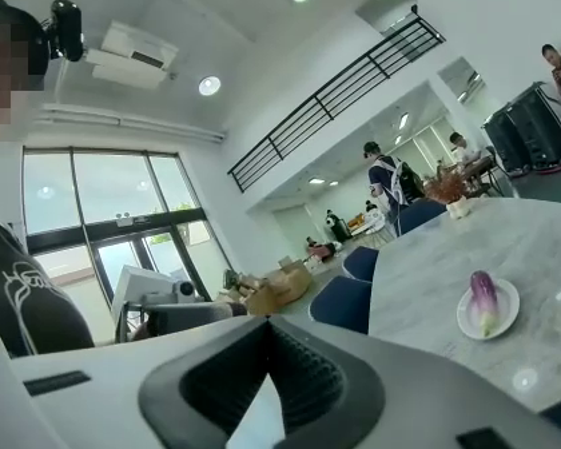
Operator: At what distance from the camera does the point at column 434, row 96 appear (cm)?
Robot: 385
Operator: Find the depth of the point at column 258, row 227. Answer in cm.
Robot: 574
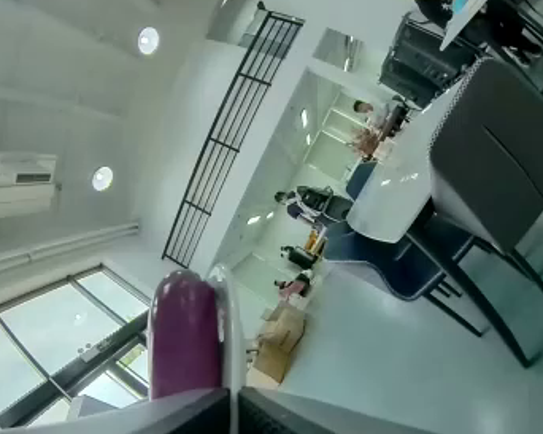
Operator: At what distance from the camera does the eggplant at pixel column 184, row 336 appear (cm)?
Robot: 12
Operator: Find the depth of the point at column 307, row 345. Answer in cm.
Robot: 375
